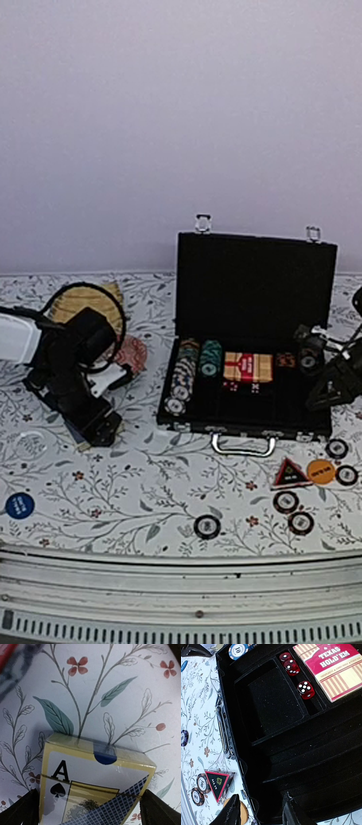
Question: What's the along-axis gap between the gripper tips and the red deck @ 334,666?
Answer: 65 mm

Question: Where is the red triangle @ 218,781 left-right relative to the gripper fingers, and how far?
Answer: left 66 mm

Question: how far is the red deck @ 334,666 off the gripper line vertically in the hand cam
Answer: up 106 mm

